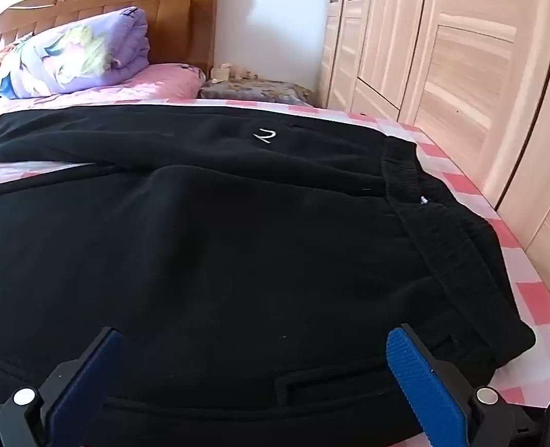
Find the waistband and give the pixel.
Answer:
(450, 230)

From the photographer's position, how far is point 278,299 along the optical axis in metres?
0.18

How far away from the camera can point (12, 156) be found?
11.62 inches

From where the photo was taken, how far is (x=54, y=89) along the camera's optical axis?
1012 millimetres

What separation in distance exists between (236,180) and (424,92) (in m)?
0.54

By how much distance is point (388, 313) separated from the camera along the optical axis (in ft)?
0.58

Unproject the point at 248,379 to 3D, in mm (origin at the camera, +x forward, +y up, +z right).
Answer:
(140, -76, -12)

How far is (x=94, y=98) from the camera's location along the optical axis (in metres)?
0.95

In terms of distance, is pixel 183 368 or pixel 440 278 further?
pixel 440 278

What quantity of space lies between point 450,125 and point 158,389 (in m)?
0.58

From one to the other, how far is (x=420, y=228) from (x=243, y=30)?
1.75 metres

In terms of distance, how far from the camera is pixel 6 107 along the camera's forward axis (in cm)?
92.5

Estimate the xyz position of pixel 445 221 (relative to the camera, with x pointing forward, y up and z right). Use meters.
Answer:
(0.234, 0.003, 0.141)

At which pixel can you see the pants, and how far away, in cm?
(230,235), 21.3 cm

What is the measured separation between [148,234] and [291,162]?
13.9 centimetres

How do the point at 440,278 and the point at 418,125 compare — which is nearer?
the point at 440,278

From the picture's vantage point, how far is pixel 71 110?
42.4 cm

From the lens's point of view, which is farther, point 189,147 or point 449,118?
point 449,118

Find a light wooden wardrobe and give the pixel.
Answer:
(512, 55)

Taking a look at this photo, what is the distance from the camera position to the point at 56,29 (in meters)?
0.98
